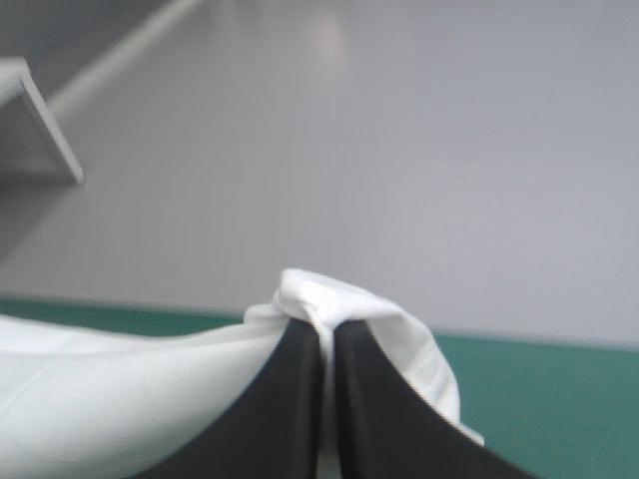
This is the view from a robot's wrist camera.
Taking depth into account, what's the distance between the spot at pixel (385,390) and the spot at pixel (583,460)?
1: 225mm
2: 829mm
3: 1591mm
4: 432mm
4
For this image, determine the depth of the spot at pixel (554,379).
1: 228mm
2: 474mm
2
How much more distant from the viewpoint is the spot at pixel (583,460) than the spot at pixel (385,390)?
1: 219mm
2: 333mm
2
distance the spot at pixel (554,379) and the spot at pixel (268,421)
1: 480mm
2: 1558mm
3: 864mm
1
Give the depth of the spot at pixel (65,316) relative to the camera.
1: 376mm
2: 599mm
2
